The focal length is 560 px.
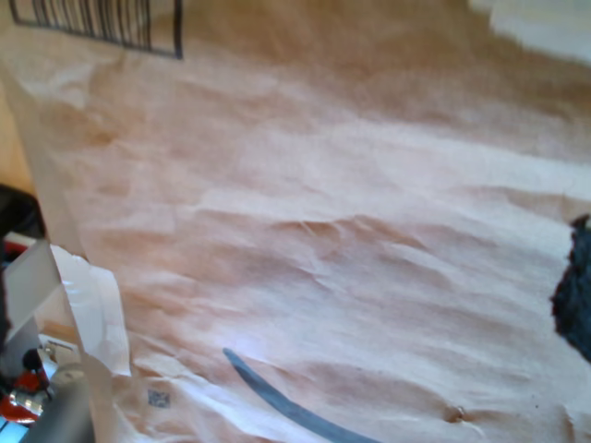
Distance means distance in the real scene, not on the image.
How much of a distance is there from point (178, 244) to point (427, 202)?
0.500 feet

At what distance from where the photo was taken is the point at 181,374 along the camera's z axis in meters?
0.429

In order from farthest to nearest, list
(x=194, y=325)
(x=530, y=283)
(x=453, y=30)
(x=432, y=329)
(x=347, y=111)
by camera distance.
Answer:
(x=194, y=325) > (x=432, y=329) > (x=530, y=283) > (x=347, y=111) > (x=453, y=30)

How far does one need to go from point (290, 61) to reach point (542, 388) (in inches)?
9.20

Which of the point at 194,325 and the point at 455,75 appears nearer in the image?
the point at 455,75

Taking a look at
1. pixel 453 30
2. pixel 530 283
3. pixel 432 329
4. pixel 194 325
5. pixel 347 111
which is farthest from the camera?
pixel 194 325

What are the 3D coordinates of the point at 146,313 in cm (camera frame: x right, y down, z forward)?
(-10.3, 6.2, 39.4)

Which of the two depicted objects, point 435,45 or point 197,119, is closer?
point 435,45

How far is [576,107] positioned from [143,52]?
162 mm

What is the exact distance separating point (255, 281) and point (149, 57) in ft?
0.497

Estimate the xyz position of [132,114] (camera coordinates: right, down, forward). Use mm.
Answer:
(-72, -49, 253)

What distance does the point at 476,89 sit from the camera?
201 mm

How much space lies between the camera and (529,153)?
21.5 centimetres

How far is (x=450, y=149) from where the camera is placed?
0.223 metres

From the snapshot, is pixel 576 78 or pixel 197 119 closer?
pixel 576 78

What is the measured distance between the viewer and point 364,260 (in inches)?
11.49

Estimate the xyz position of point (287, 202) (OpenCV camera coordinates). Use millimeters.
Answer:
(-3, -11, 275)

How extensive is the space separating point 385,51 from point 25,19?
15.1cm

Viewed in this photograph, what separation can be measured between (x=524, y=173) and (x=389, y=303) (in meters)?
0.114

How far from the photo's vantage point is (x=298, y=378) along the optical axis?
0.384m

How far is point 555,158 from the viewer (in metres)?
0.214

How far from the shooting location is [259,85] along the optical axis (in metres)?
0.219

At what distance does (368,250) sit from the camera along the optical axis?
285 mm
